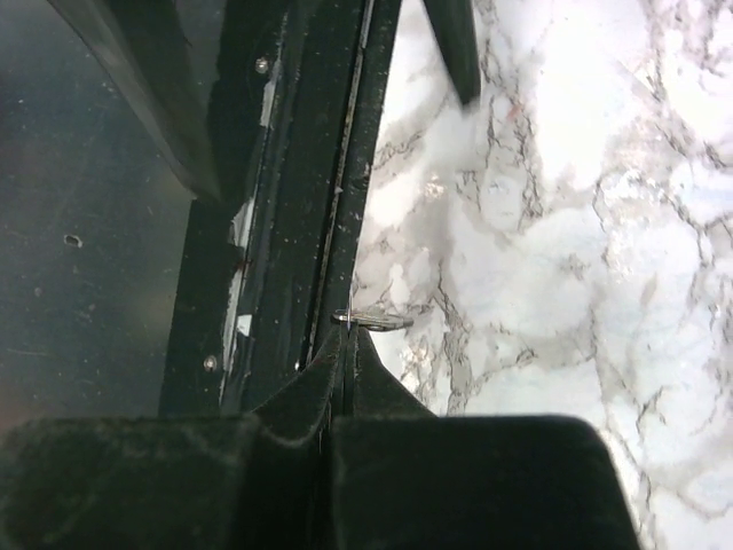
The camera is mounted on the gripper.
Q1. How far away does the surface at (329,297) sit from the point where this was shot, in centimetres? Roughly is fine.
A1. 33cm

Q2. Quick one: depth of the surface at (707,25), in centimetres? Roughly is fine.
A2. 25cm

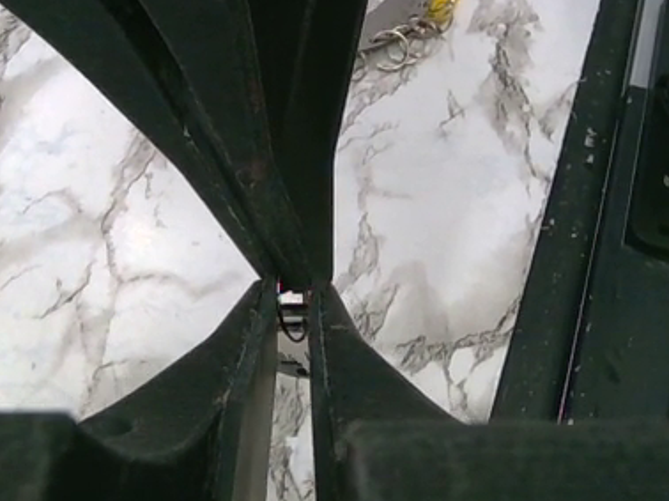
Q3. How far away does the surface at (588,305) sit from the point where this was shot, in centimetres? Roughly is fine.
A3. 32cm

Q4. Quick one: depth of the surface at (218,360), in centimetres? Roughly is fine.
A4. 10cm

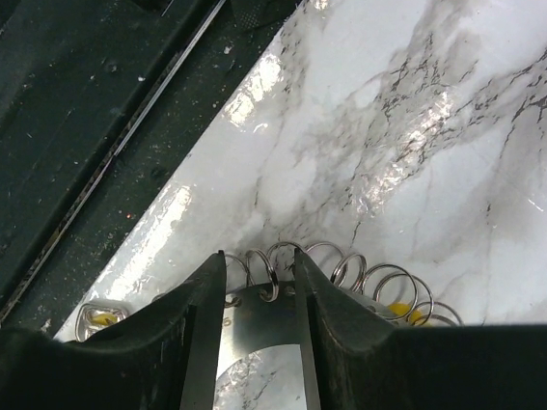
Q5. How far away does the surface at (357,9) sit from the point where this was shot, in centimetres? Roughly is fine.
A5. 15cm

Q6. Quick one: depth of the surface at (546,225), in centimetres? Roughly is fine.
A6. 15cm

